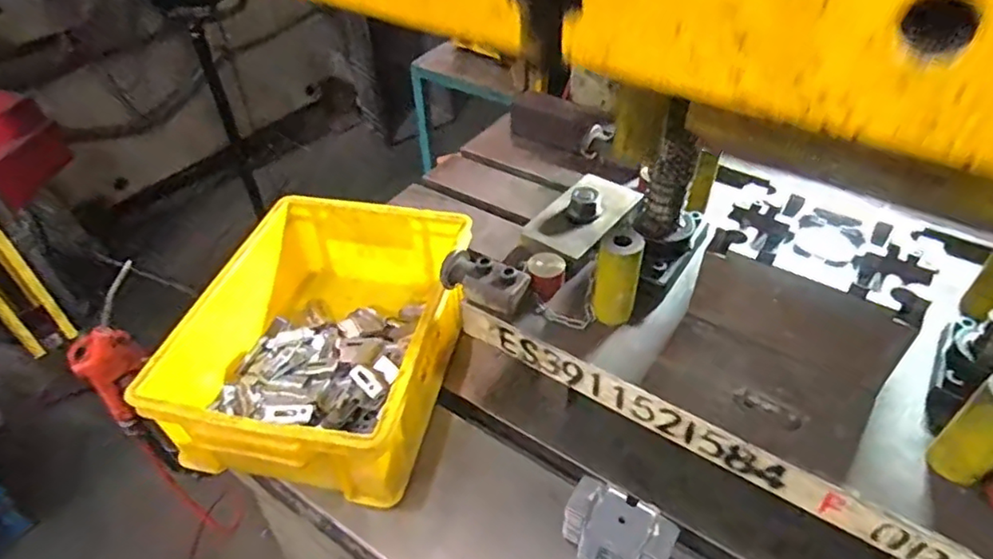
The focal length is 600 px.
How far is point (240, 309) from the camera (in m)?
0.639
